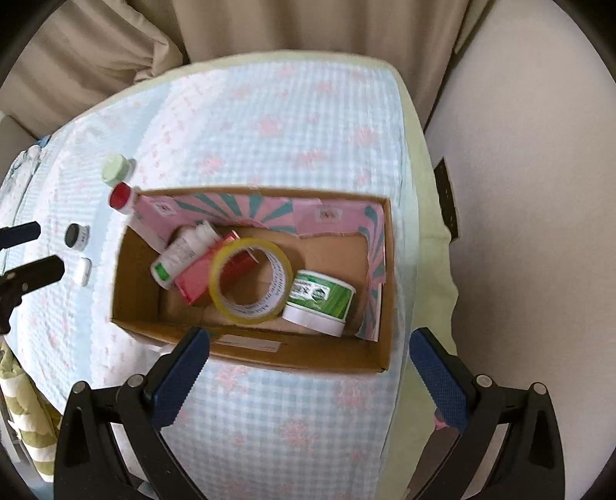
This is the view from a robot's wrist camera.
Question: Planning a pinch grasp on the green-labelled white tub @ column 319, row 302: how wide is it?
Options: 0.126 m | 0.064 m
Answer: 0.064 m

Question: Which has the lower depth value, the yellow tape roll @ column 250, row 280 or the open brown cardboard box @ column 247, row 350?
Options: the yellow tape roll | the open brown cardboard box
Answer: the open brown cardboard box

